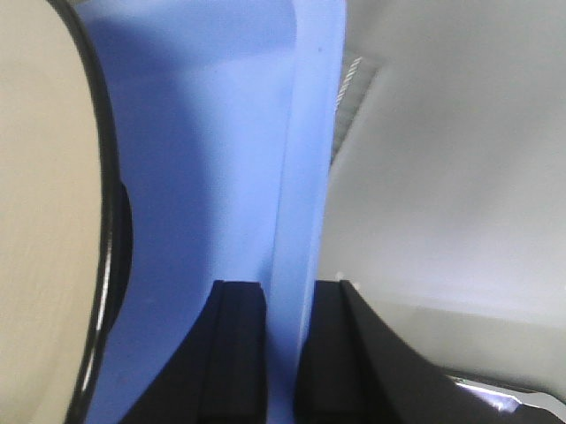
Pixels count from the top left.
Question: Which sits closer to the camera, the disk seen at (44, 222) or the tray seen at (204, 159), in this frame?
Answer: disk

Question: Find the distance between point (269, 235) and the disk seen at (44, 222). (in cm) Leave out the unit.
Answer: 7.9

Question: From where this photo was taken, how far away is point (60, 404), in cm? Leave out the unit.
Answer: 11.5

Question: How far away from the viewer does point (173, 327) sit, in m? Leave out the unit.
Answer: 0.175

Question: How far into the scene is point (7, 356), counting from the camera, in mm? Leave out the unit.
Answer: 153

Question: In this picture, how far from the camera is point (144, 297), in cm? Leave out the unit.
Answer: 18.2

